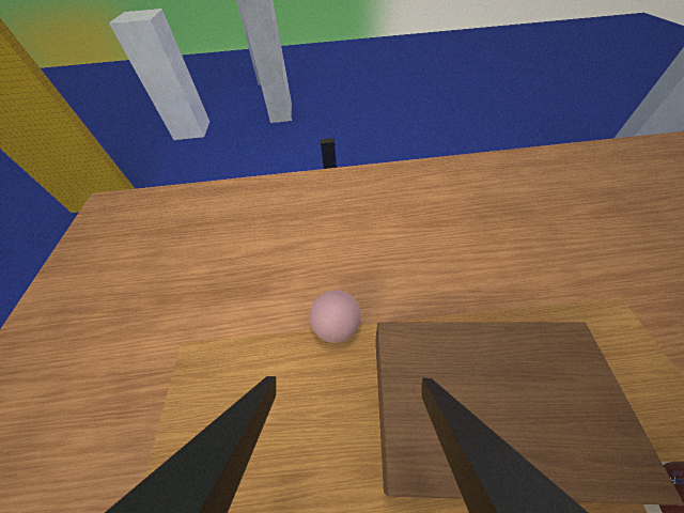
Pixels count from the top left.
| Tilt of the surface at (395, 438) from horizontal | 0 deg |
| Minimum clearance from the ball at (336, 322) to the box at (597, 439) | 0.019 m |
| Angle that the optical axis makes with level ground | 52 deg |
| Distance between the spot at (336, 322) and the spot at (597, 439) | 0.225 m |
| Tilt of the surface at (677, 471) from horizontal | 90 deg |
